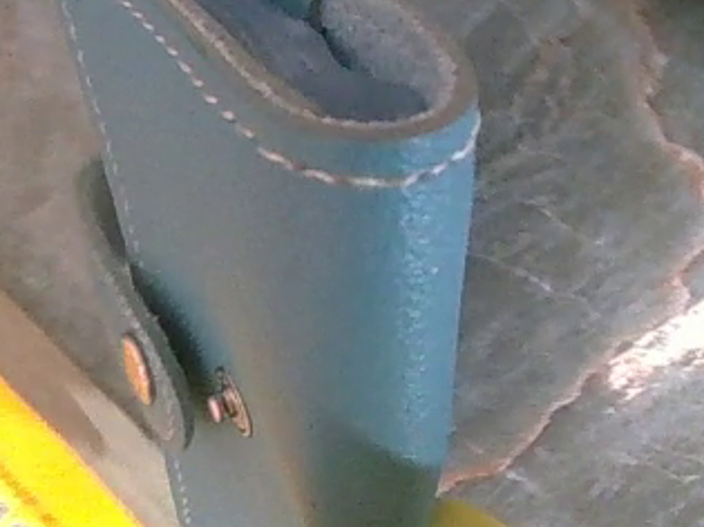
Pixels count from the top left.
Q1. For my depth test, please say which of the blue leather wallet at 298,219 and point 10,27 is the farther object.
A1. point 10,27

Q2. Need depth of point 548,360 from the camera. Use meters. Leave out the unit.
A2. 0.139

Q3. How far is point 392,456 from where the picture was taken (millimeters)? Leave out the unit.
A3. 71

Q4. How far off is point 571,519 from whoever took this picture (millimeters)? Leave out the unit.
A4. 150

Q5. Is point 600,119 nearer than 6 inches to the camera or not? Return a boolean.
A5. True

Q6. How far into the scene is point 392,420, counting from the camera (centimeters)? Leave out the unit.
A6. 6.9

